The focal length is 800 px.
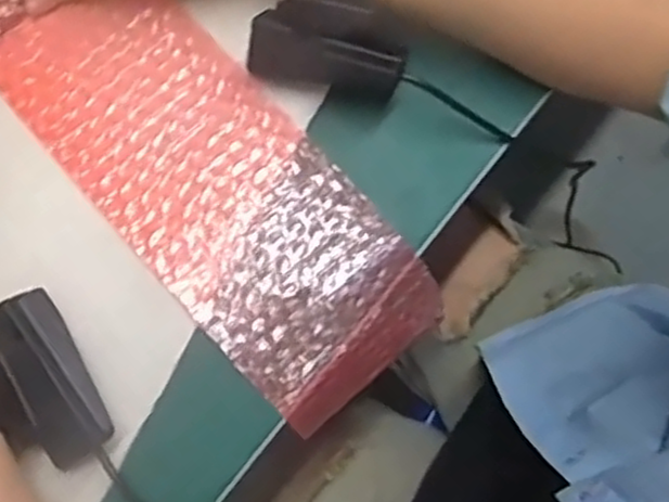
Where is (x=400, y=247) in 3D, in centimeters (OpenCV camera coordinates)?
(3.0, -0.2, 36.4)

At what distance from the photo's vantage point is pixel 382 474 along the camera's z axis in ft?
1.924

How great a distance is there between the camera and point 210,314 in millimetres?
354

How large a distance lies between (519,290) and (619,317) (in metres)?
0.074

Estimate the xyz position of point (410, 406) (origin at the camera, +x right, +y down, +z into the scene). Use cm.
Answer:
(6.4, 13.0, 68.0)

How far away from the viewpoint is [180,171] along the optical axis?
0.367m

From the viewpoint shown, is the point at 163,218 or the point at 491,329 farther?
the point at 491,329

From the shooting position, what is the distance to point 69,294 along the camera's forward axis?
1.199ft

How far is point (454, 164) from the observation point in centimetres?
38.7

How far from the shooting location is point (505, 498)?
499mm

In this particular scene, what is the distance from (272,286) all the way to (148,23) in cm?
14.3

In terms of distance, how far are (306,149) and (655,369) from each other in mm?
289

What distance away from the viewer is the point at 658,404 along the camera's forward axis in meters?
0.486

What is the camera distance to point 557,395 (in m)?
0.522

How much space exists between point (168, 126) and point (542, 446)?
0.295m

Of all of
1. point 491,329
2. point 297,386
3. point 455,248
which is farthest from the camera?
point 455,248

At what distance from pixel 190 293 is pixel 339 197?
8.0 cm

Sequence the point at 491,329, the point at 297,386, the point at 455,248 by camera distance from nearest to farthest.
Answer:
1. the point at 297,386
2. the point at 491,329
3. the point at 455,248

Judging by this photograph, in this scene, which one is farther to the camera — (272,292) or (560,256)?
(560,256)

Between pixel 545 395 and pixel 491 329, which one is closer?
pixel 545 395

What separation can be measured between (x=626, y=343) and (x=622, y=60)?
236 mm

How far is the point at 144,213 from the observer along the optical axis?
0.362 m

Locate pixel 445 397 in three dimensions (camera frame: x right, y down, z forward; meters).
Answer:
(0.085, 0.112, 0.621)
